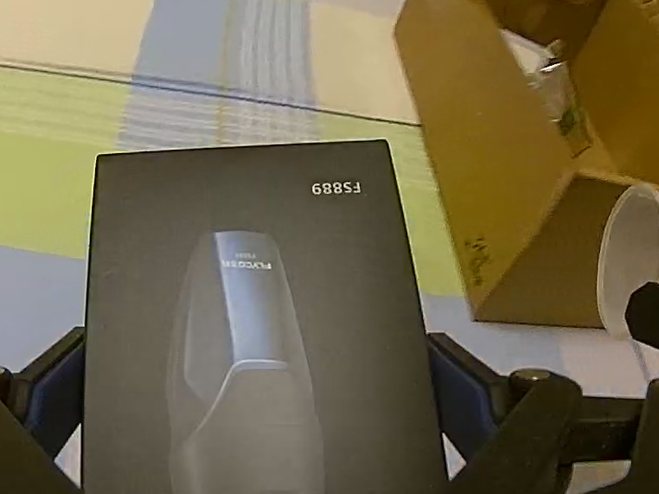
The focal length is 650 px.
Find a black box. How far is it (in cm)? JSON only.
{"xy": [257, 349], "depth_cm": 13.3}
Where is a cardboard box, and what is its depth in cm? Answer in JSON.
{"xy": [526, 205], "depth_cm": 34.3}
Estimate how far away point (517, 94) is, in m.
0.364
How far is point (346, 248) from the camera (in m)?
0.149
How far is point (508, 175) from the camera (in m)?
0.365
